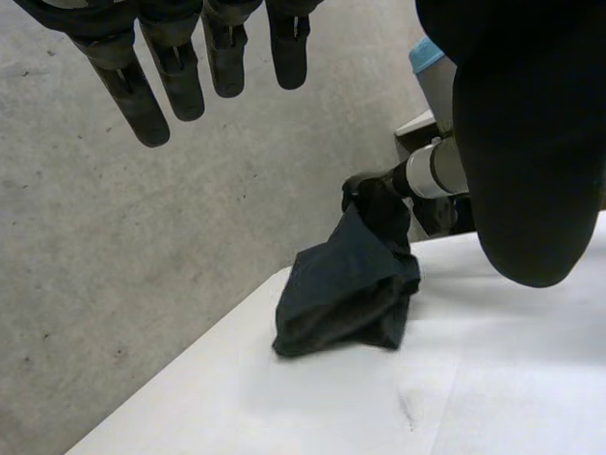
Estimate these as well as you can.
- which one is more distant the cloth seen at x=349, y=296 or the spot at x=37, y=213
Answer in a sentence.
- When the cloth seen at x=349, y=296 and the spot at x=37, y=213 are compared by camera distance, the farther is the spot at x=37, y=213.
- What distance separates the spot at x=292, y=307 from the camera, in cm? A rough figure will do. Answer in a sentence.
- Relative to the camera, the spot at x=292, y=307 sits at a depth of 51 cm.
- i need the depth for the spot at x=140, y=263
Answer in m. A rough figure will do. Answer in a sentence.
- The estimated depth of the spot at x=140, y=263 from the camera is 0.71 m.
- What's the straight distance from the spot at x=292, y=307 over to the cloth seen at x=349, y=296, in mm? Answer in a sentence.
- The 3D distance between the spot at x=292, y=307 and the cloth seen at x=349, y=296 comes to 78 mm.
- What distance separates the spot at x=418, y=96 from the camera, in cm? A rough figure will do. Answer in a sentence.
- Along the camera's viewing axis, the spot at x=418, y=96 is 202 cm out.
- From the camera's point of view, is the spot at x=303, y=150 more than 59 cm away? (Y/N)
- Y.
